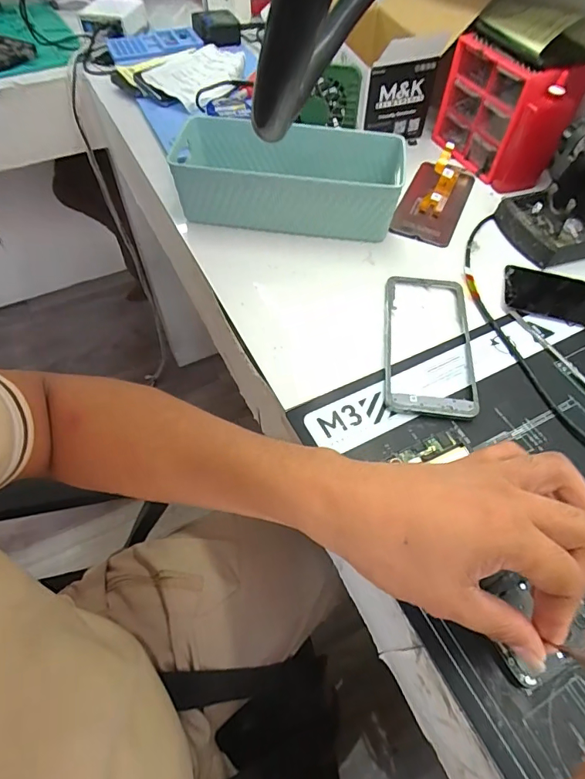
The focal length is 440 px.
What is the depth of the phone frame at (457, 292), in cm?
40.2
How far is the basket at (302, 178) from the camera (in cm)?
49.1
